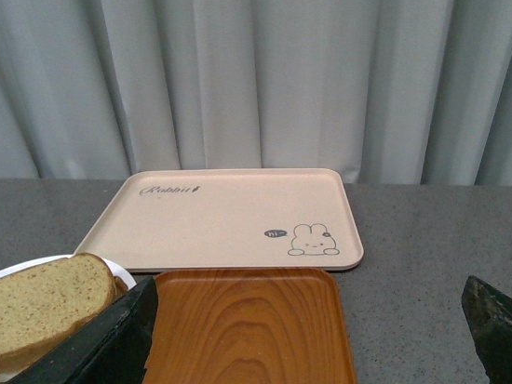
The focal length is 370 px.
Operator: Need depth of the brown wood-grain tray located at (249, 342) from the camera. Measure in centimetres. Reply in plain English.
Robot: Roughly 36.8 centimeters.
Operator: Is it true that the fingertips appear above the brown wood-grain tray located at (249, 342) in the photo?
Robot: Yes.
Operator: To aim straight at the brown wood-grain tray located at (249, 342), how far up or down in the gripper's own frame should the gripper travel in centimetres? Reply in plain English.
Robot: Moving 23.6 centimeters down aligns it.
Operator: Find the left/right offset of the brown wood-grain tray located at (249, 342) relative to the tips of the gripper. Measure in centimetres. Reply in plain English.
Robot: From here, 3.1 centimeters to the left.
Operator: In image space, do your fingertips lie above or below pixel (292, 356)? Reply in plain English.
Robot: In the photo, the fingertips are above pixel (292, 356).
